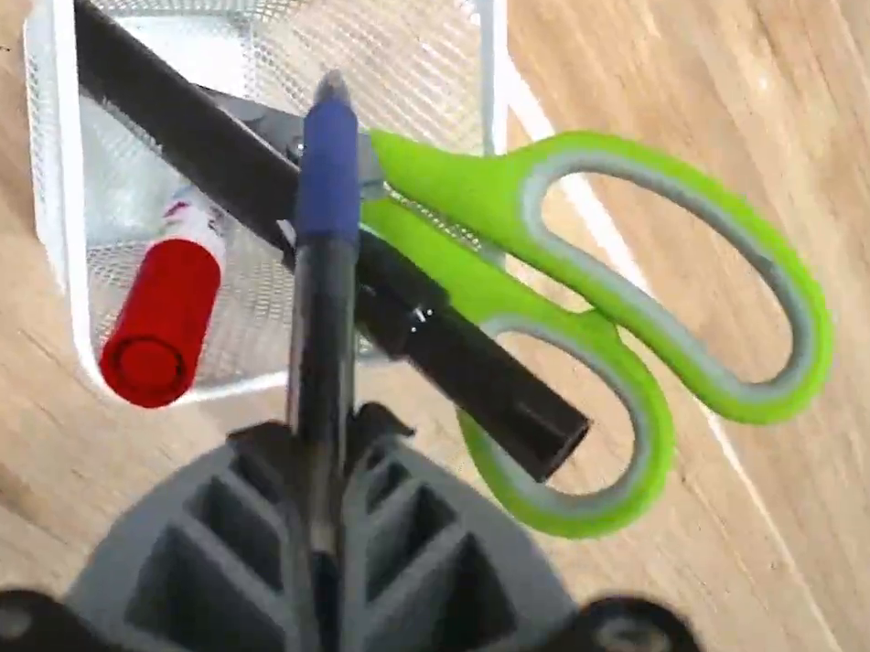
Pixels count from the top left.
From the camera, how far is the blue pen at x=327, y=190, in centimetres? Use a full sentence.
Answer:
The z-distance from the camera to the blue pen at x=327, y=190 is 15.1 centimetres.
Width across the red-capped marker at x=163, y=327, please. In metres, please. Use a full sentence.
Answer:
The real-world width of the red-capped marker at x=163, y=327 is close to 0.016 metres.
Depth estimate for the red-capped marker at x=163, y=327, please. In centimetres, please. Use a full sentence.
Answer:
Along the camera's viewing axis, the red-capped marker at x=163, y=327 is 15.6 centimetres out.
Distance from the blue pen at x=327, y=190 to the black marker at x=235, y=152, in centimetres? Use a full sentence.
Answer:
Measured point to point, the black marker at x=235, y=152 and the blue pen at x=327, y=190 are 4.6 centimetres apart.
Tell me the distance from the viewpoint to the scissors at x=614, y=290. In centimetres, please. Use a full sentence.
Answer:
The distance between the lens and the scissors at x=614, y=290 is 17.2 centimetres.
